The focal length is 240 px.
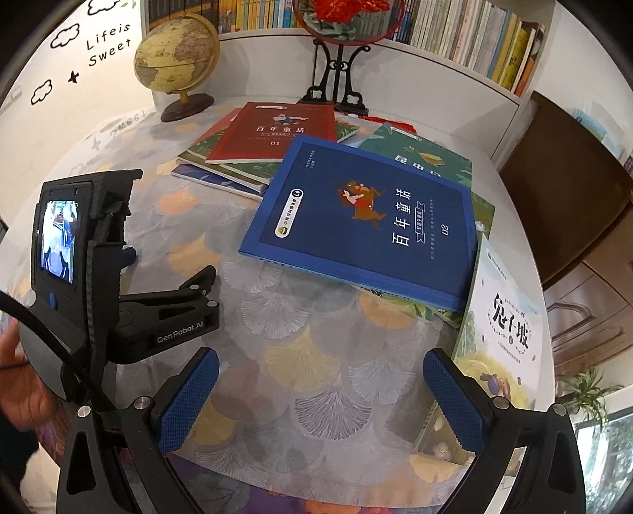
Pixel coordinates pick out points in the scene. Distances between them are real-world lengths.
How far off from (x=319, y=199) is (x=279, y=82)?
1.485ft

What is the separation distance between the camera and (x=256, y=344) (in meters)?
0.181

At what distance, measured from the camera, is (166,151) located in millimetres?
304

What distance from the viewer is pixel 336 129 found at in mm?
329

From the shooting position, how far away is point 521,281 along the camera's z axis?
25.3 cm

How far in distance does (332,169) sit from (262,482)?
0.293m

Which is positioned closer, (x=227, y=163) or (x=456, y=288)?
(x=456, y=288)

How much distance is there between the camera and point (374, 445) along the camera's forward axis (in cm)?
15.0

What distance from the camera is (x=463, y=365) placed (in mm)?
167

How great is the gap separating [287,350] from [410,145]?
13.10 inches

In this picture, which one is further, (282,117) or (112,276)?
(282,117)

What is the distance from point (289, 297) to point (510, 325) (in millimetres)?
239

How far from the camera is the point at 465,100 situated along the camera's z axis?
36.1cm

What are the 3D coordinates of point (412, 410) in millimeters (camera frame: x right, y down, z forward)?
(74, 103, 165)

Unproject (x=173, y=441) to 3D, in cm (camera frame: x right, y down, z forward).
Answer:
(-5.0, 5.5, 5.9)

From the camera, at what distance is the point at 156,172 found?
0.901 feet

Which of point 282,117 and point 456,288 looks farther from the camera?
point 282,117
